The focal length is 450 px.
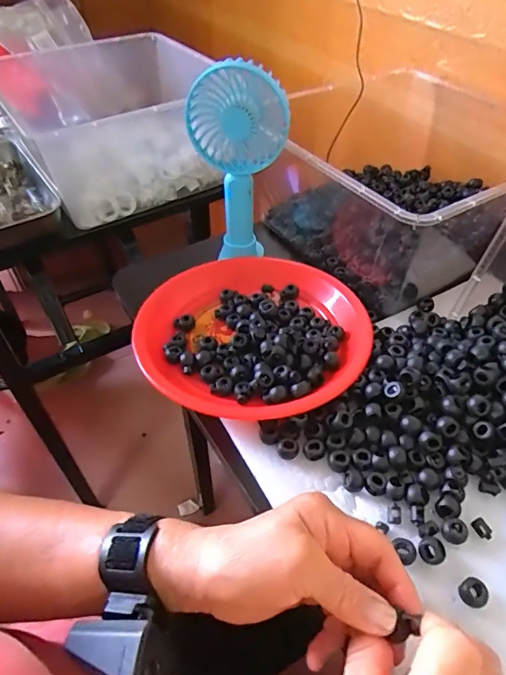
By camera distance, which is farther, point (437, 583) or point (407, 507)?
point (407, 507)

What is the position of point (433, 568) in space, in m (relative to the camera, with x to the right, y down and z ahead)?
(0.126, 0.161, 0.316)

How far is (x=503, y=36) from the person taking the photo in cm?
54.4

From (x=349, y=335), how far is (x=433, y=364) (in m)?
0.084

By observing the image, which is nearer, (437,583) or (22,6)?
(437,583)

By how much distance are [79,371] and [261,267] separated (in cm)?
93.6

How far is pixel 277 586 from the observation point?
25.1cm

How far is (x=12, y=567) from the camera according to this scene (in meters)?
0.299

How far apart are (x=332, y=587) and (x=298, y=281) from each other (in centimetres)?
33.3

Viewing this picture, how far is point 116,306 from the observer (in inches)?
59.22

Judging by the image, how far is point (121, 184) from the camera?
24.81 inches

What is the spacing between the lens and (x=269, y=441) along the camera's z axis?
379mm

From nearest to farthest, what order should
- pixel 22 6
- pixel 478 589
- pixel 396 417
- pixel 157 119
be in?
pixel 478 589 < pixel 396 417 < pixel 157 119 < pixel 22 6

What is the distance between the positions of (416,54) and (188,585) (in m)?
0.739

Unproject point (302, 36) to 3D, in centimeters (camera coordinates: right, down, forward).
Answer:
(10.9, -66.6, 100.2)

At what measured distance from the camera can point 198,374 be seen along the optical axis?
42.3 centimetres

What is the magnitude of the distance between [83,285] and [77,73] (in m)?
0.348

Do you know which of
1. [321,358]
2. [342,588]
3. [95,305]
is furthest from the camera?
[95,305]

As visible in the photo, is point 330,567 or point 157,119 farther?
point 157,119

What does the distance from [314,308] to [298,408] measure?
14.2 cm

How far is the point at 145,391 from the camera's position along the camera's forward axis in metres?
1.277

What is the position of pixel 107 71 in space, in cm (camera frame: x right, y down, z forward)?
(-24.1, -44.0, 74.8)

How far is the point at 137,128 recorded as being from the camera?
0.659 metres
